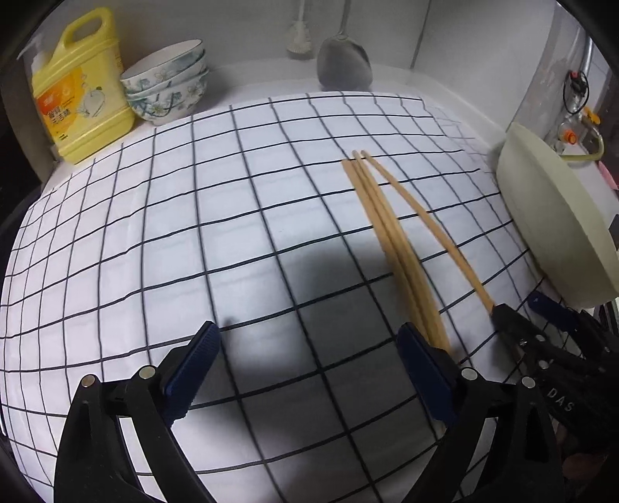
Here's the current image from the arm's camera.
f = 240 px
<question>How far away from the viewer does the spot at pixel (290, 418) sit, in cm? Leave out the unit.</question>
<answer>10.4</answer>
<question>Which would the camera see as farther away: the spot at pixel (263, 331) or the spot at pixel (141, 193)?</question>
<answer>spot at pixel (141, 193)</answer>
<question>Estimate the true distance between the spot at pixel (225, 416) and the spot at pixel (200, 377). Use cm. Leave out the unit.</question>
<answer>3.8</answer>
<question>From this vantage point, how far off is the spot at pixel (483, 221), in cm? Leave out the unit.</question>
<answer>19.0</answer>
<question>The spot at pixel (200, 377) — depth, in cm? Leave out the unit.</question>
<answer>8.3</answer>
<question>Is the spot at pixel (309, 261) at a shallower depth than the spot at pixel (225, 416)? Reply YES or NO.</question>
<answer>NO</answer>
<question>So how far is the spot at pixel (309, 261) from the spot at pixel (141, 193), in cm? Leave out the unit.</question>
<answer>16.5</answer>
